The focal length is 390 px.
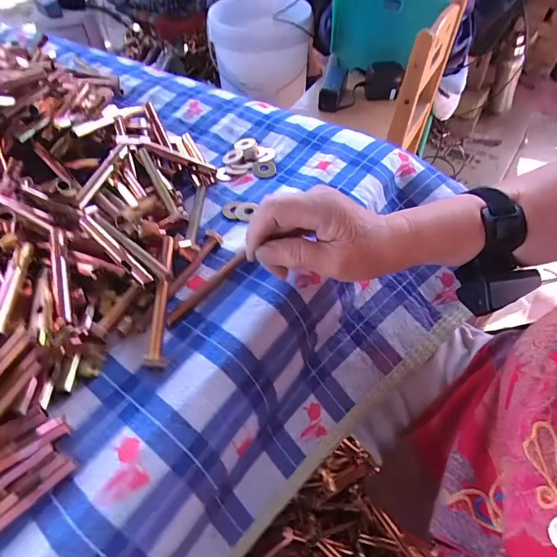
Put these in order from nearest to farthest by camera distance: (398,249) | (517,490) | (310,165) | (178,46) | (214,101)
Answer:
(517,490) → (398,249) → (310,165) → (214,101) → (178,46)

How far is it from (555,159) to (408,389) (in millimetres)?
1298

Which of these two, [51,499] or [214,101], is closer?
[51,499]

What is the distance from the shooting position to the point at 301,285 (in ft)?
1.048

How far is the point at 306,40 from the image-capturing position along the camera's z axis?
1.007 meters

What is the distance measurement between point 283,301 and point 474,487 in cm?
17.7

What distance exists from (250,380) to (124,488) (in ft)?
0.329

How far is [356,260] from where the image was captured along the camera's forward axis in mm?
271

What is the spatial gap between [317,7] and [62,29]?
0.997 metres

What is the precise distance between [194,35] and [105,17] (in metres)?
0.325

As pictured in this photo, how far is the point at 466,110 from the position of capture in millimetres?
1260

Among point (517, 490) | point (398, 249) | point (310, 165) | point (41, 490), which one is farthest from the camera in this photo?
point (310, 165)

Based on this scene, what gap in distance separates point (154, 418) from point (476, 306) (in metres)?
0.259

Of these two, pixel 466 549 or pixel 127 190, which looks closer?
pixel 466 549

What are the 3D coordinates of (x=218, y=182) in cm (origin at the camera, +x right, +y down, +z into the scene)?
(-6.1, -9.8, 39.7)

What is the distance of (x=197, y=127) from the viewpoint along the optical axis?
1.528ft

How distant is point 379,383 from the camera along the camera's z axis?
0.367 m

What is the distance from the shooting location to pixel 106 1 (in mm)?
1370

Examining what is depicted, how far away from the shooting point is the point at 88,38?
1.485 meters

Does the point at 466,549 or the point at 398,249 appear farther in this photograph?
the point at 398,249

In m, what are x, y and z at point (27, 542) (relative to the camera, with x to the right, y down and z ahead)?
(-0.133, 0.140, 0.205)

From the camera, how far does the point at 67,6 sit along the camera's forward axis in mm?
1360

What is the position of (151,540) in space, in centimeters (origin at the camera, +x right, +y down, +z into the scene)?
(-7.4, 15.2, 22.5)
